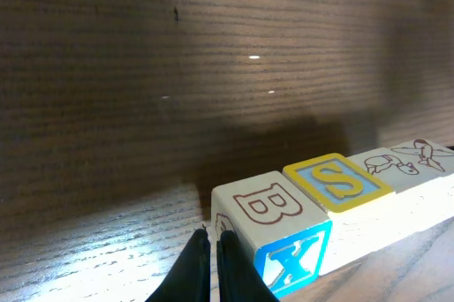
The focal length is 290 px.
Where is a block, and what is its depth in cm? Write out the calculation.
Location: (261, 207)
Opposite edges: (226, 183), (318, 271)
Span in pixels = sqrt((318 - 226)^2 + (271 - 183)^2) = 127 px
Physical span: about 4.3 cm
Depth = focal length * physical span / span in pixels = 290 * 4.3 / 127 = 9.8 cm
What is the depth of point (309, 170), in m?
0.111
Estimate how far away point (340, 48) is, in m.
0.150
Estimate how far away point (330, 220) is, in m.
0.090
